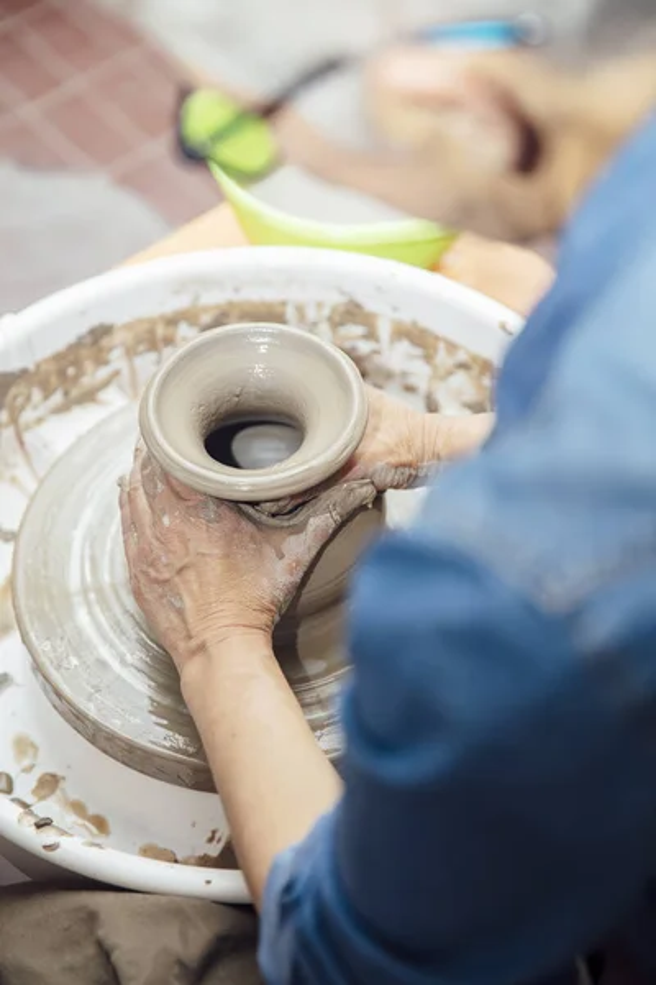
Operator: The potter's wheel width in feet? A rough figure will do.
Robot: Roughly 1 ft.
Operator: how far away is the green plastic bowl from the camera in this shot
(Unit: feet) A rough figure will do.
Robot: Looks like 4 ft.
